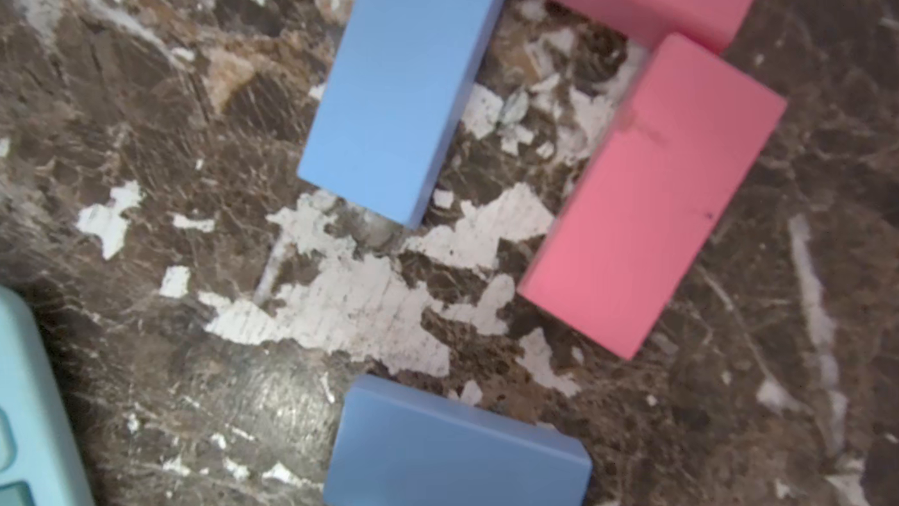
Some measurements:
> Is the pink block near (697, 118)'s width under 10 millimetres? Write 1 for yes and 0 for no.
0
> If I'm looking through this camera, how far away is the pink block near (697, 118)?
Maybe 9.1 centimetres.
